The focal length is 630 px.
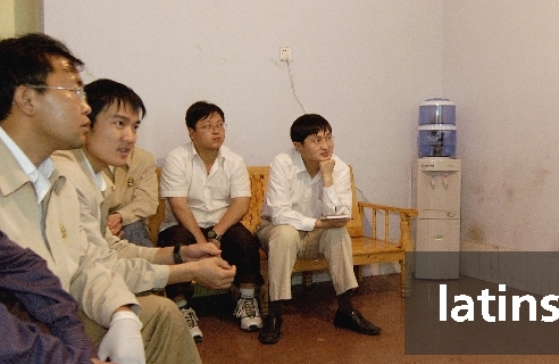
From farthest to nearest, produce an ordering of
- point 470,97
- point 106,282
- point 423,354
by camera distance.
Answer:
point 470,97 > point 423,354 > point 106,282

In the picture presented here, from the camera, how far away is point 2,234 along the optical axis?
1.44 m

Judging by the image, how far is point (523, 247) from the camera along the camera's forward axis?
13.7ft

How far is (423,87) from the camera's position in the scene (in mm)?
4864

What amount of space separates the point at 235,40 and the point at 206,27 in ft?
0.69

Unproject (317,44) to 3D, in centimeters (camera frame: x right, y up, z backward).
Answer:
(28, 98, -450)

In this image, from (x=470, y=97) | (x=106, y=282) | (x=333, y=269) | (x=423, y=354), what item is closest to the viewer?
(x=106, y=282)

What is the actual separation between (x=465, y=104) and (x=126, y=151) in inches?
117

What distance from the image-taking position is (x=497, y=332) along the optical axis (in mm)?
3328

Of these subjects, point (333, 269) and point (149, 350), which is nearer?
point (149, 350)

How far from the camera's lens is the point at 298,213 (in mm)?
3630

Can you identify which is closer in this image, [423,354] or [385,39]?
[423,354]

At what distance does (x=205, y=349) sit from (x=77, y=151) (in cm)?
126

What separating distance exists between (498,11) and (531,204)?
54.6 inches

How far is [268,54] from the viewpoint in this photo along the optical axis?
4.35 m

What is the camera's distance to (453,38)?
189 inches

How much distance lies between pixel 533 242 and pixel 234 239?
2020mm

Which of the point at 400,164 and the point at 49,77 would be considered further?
the point at 400,164

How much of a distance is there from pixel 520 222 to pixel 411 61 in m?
1.50

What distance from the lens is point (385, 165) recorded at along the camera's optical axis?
477cm

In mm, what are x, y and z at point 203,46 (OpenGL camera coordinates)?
(-476, 877, -4162)

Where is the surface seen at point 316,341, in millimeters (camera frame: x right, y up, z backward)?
(195, -818, -3227)

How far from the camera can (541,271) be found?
4.02m
